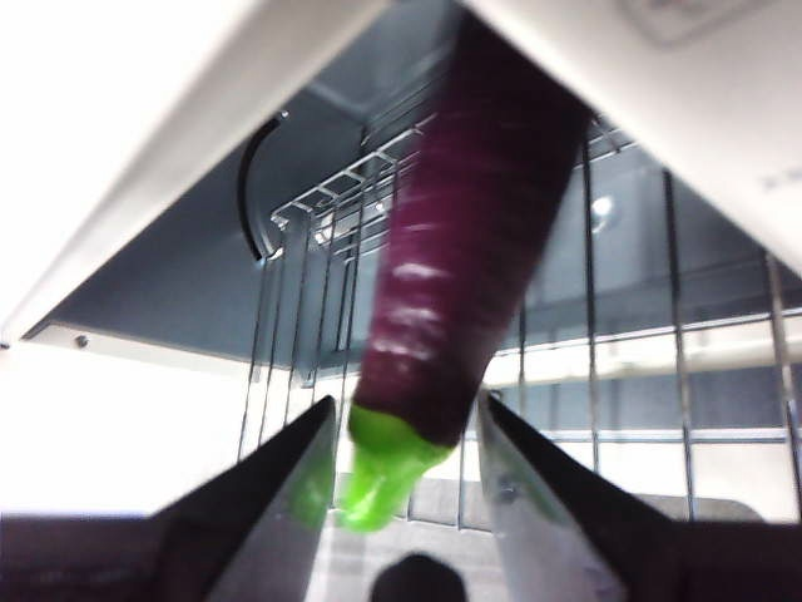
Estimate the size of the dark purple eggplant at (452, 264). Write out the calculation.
Physical size: about 10.3 cm
Edge pixels: (354, 527), (529, 62)
Apparent size = sqrt((529 - 354)^2 + (527 - 62)^2) = 497 px
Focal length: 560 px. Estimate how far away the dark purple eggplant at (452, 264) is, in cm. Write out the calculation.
Depth = focal length * physical size / apparent size = 560 * 10.3 / 497 = 11.6 cm
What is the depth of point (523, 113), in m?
0.112
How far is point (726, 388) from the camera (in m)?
0.195
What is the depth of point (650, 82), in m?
0.071
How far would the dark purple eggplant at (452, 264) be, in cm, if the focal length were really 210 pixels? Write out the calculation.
Depth = focal length * physical size / apparent size = 210 * 10.3 / 497 = 4.4 cm
